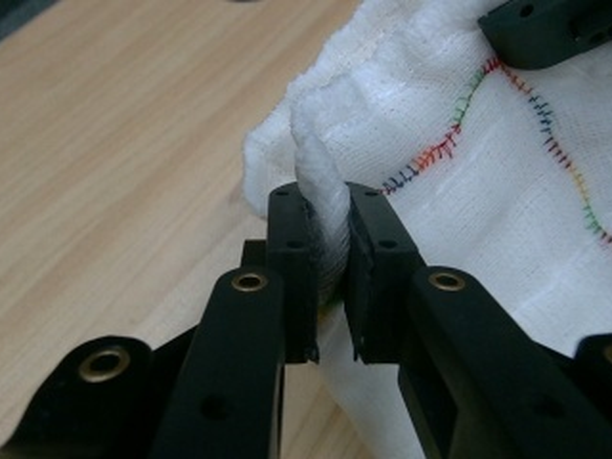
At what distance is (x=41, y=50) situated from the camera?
23.3 centimetres

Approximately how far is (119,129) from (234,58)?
7.1 cm

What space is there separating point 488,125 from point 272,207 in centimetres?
7.3

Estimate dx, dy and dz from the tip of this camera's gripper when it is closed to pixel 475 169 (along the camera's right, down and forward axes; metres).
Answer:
(0.040, -0.019, 0.005)

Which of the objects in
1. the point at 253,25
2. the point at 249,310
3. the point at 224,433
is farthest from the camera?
the point at 253,25

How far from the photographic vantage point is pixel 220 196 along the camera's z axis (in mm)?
184

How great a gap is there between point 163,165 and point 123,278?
56 mm

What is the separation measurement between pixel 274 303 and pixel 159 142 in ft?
0.51

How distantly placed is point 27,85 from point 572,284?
272 mm

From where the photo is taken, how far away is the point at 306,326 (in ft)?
0.27

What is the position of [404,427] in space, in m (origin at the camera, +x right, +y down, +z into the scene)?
(0.030, 0.061, 0.128)

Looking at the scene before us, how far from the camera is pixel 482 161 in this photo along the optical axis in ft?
0.38

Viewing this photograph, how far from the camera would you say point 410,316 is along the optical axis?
8.0 centimetres

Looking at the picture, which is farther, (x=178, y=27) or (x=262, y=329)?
(x=178, y=27)

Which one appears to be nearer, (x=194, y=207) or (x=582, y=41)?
(x=582, y=41)

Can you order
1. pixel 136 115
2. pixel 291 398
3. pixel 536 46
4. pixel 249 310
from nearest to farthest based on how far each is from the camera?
pixel 249 310, pixel 536 46, pixel 291 398, pixel 136 115

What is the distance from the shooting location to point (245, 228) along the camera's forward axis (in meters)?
0.18

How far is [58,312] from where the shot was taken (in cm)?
16.3

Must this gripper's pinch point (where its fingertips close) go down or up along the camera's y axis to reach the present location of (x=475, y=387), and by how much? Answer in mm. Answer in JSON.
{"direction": "down", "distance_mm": 18}

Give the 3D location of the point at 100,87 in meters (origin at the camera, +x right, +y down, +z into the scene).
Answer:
(-0.110, -0.076, 0.217)

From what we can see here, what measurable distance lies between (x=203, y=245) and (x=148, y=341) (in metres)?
0.04

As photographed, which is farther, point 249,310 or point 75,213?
point 75,213

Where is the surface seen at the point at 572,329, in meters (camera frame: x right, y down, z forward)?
(0.088, 0.033, 0.138)

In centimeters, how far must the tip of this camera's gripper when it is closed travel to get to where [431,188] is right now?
3.0

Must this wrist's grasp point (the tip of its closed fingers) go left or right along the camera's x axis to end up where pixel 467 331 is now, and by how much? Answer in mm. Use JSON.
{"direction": "right", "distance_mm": 17}

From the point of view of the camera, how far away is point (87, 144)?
0.20 meters

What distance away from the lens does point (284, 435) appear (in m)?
0.14
